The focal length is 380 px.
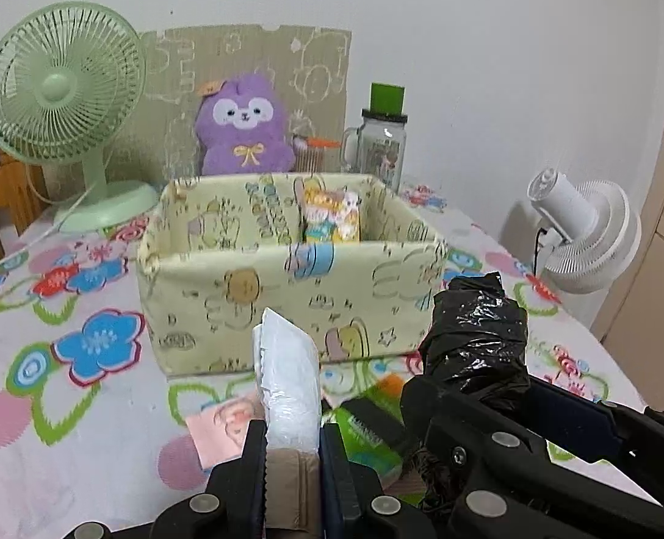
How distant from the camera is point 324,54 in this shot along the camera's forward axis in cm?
59.3

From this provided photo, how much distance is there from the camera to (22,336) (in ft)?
0.83

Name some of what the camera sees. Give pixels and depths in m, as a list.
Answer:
- green desk fan (66, 92): 0.317 m
- purple plush (246, 122): 0.523 m
- green tissue pack (371, 433): 0.194 m
- white plastic-bag roll (288, 372): 0.119 m
- pink packet (224, 421): 0.208 m
- green lid (387, 99): 0.535 m

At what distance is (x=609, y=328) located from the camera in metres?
1.10

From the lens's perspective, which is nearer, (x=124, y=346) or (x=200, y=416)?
(x=200, y=416)

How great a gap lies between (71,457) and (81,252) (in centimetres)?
30.3

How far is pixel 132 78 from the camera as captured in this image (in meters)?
0.37

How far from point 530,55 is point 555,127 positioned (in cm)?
19.5

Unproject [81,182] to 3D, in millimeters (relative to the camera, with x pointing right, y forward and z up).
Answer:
(-447, 567, 181)

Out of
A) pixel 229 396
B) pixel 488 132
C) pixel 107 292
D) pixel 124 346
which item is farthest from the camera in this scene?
pixel 488 132

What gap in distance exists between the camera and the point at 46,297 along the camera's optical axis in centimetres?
31.2

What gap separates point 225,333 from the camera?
22.6cm

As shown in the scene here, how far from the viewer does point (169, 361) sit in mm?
230

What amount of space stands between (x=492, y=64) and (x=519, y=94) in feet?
0.33

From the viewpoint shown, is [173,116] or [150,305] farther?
[173,116]

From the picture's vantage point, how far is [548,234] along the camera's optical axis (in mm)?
730

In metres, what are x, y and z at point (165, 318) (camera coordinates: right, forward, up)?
(-0.099, 0.207, -0.027)

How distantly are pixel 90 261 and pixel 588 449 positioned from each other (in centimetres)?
47.2
